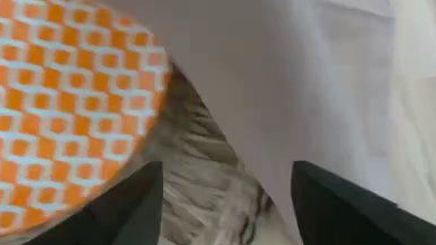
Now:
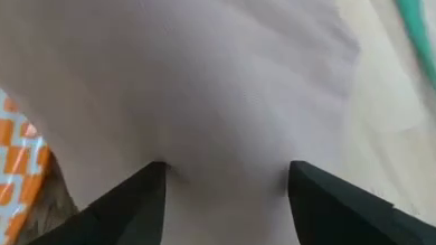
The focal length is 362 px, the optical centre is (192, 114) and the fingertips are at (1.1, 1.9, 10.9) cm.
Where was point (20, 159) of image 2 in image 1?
[148, 80]
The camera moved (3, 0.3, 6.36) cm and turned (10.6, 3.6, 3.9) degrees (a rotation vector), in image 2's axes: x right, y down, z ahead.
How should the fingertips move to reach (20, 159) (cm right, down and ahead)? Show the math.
Same point in image 1: (148, 80)
Lens distortion: small
Corrected for the turn = (148, 80) rotated by (-10.6, -3.6, -3.9) degrees = (125, 151)
Shift in x = 125 − 20 = 105 px
Pixels from centre = 125 − 192 = -67 px
Depth = (focal length × move right − pixels from centre × move ahead) / shift = (362 × 3 − (-67) × 6.36) / 105 = (1086 − (-426.12)) / 105 = 1512.12 / 105 = 14.4 cm
Right of the camera = (x − centre x) × depth / focal length = (20 − 192) × 14.4 / 362 = -6.8 cm
Down from the camera = (y − centre y) × depth / focal length = (159 − 114) × 14.4 / 362 = 1.8 cm
Offset = (right, down, depth) − fingertips = (-6.8, 1.8, 14.4) − (1.1, 1.9, 10.9) = (-7.9, -0.1, 3.5) cm
Is that point where the fingertips would close? no
